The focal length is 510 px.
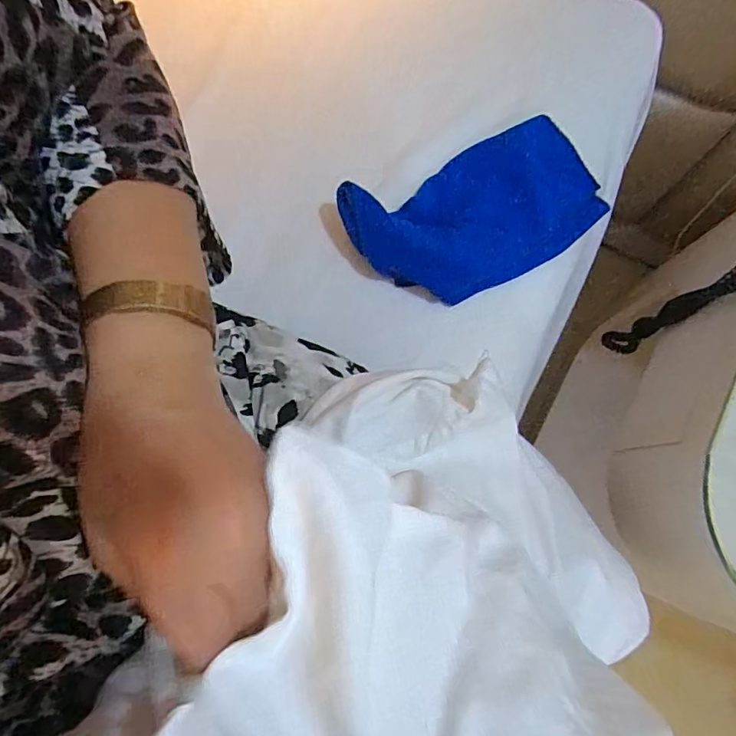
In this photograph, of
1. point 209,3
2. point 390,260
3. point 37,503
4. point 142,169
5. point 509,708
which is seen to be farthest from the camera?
point 209,3

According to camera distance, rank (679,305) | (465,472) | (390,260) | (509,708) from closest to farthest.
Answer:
(509,708)
(465,472)
(390,260)
(679,305)

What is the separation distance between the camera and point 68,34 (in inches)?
9.18

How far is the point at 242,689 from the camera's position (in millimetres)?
177

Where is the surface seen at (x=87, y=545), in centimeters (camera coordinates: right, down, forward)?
(-10.5, 6.6, 19.2)

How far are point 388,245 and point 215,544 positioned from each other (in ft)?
1.253

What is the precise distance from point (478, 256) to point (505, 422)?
189 millimetres

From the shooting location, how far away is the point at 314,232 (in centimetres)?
53.2

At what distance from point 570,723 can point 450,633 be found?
0.066m

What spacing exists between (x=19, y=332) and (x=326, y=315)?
1.133ft

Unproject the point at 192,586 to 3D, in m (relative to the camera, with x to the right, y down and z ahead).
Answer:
(-0.060, 0.075, 0.175)

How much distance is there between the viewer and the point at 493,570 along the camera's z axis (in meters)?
0.266

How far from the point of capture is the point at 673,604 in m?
0.946

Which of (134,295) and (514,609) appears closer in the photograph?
(134,295)

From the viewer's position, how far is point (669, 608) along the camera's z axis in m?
0.956

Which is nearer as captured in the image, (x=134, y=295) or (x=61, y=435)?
(x=61, y=435)

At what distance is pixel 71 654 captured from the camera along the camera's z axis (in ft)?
0.653

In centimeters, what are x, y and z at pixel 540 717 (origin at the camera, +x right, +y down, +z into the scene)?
(7.1, 14.5, 21.3)

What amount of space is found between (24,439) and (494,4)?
0.683m

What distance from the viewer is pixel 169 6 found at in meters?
0.805

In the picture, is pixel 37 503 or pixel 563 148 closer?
pixel 37 503

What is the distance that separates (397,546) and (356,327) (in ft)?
1.048

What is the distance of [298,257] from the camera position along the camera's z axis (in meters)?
0.527
